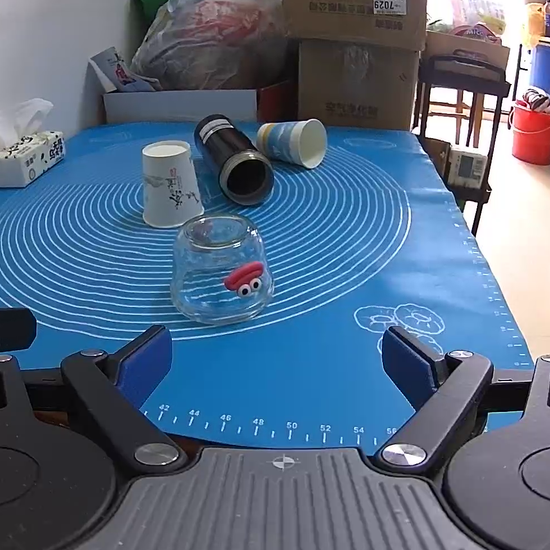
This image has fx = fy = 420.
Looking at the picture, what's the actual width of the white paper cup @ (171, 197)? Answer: 0.057 m
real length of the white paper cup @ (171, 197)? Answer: 0.093 m
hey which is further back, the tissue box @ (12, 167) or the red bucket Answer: the red bucket
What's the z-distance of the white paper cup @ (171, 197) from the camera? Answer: 0.421 m
